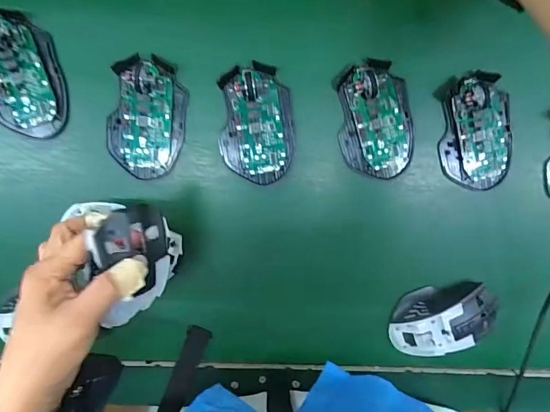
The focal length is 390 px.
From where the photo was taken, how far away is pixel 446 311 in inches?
15.82

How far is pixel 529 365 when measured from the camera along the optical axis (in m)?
0.417

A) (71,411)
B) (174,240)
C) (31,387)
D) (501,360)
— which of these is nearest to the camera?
(31,387)

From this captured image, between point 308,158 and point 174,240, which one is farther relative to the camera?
point 308,158

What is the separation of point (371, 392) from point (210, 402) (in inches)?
6.04

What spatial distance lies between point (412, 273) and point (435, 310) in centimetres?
6.6

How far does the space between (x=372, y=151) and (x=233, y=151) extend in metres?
0.140

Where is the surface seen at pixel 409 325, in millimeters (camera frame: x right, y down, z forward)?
(142, 127, 416)

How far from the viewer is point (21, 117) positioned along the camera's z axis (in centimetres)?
38.1

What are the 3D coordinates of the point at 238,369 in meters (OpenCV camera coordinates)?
(-0.042, 0.185, 0.444)

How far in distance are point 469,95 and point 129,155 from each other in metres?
0.337

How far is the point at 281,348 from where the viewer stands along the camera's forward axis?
45.8cm

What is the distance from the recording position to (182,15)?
44.8 centimetres

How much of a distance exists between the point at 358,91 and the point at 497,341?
1.047ft

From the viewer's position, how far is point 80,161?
398 mm

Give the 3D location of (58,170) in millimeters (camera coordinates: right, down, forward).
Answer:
(-220, -36, 399)

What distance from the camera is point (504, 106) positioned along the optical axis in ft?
1.310

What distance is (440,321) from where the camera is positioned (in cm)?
40.4

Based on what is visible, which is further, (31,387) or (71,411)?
(71,411)

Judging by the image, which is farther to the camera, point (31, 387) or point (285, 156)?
point (285, 156)

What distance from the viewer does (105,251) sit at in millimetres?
266

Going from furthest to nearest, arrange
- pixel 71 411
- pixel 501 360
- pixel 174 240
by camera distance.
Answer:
pixel 501 360
pixel 174 240
pixel 71 411

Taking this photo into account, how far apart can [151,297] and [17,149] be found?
21.5 centimetres
